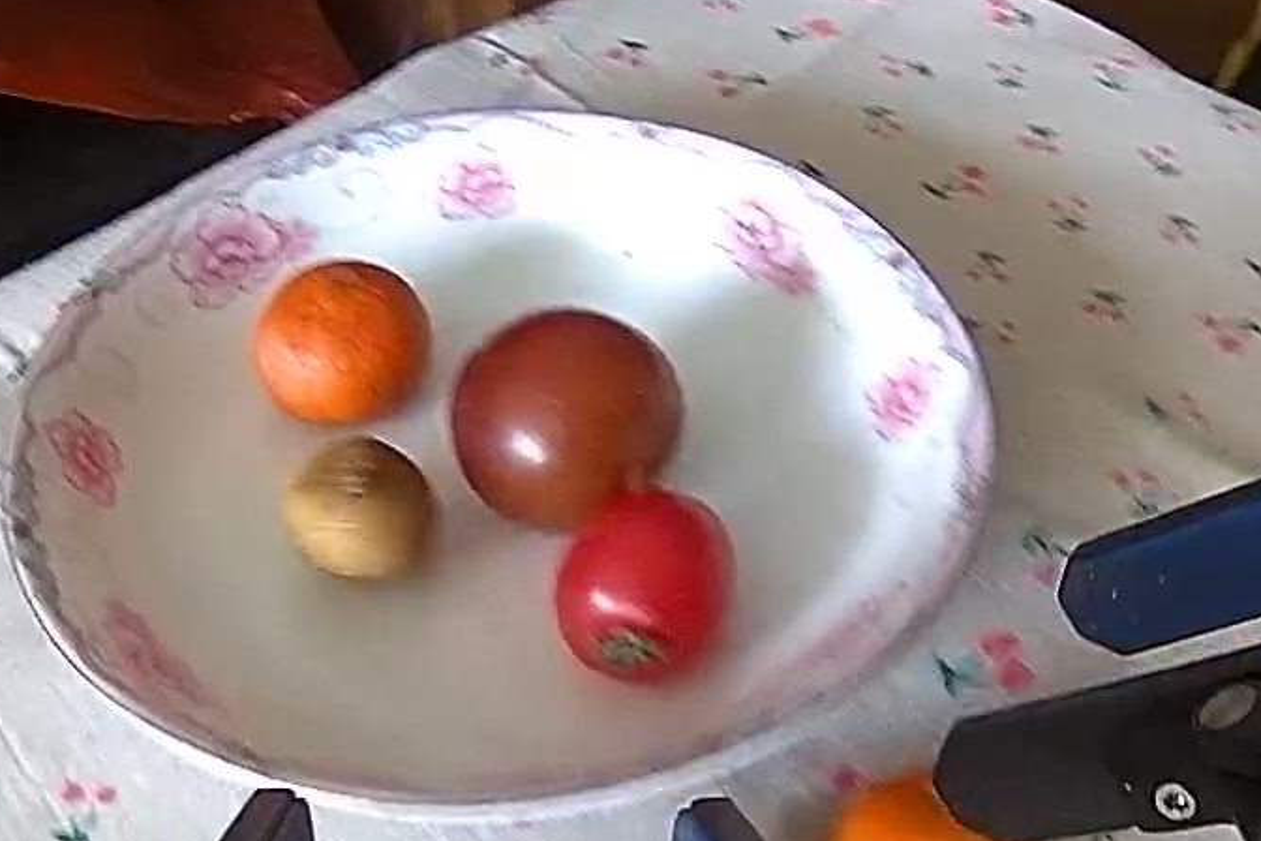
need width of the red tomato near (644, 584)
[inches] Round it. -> 1 in or so.
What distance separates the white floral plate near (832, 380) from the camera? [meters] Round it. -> The white floral plate near (832, 380) sits about 0.27 m away.
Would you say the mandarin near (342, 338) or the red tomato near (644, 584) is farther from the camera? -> The mandarin.
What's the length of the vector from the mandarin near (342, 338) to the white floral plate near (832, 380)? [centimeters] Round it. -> The distance is about 10 cm.
